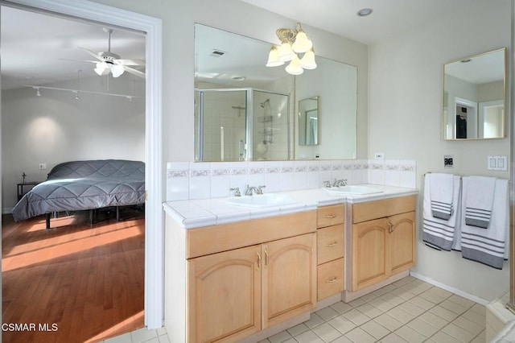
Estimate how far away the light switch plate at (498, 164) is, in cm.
190.2
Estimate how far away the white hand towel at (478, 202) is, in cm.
190.5
